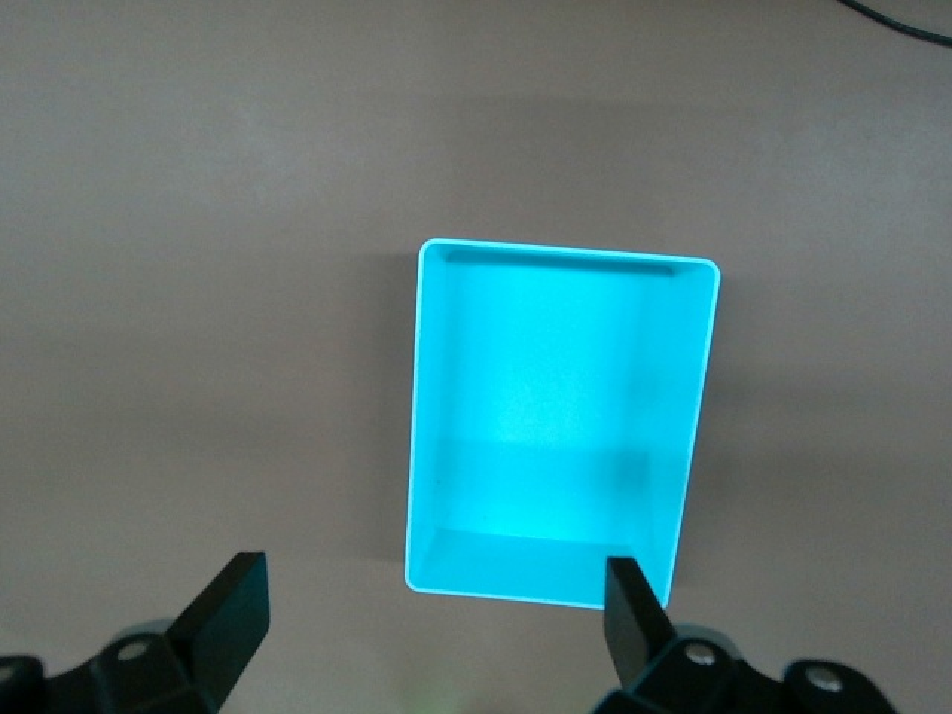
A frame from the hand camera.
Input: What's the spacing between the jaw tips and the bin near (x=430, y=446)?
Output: It measures 15.0 inches.
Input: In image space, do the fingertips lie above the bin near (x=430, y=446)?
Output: No.
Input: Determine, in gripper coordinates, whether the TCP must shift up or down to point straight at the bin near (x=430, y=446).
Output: It's down.
